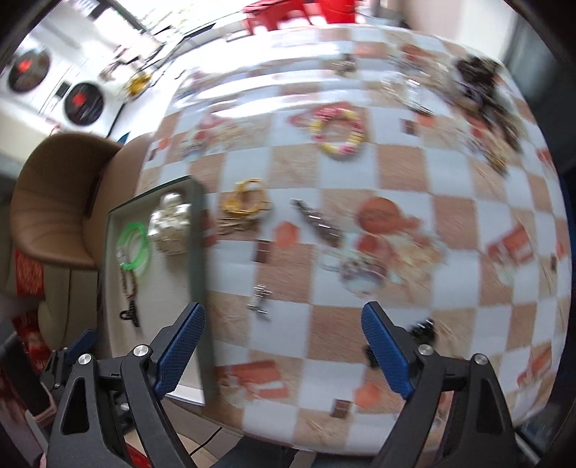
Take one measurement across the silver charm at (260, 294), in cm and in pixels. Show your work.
True size ≈ 3.1 cm
Edges: (256, 311), (263, 285)
Size in pixels = √((263 - 256)² + (311 - 285)²) = 27 px
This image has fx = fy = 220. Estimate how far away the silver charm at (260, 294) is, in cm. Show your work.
Distance = focal length × true size / size in pixels = 220 × 3.1 / 27 = 25.3 cm
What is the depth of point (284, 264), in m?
0.24
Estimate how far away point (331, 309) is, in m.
0.22
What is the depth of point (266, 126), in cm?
27.9
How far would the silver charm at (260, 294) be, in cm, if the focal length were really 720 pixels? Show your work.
Distance = focal length × true size / size in pixels = 720 × 3.1 / 27 = 82.7 cm
